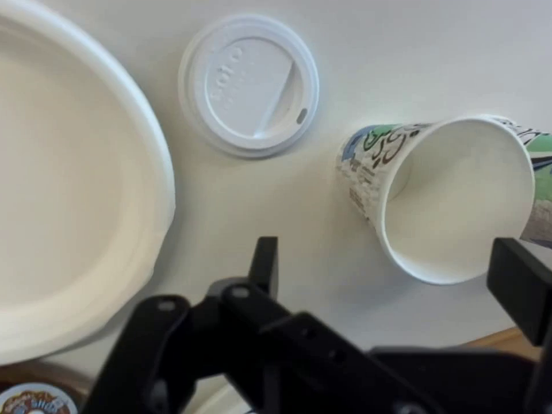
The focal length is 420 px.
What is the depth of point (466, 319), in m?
0.390
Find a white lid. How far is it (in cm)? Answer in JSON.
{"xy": [248, 78], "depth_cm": 26.2}
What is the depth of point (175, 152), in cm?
28.0
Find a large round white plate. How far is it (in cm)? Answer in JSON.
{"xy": [54, 171], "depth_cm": 26.3}
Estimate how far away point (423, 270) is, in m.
0.222
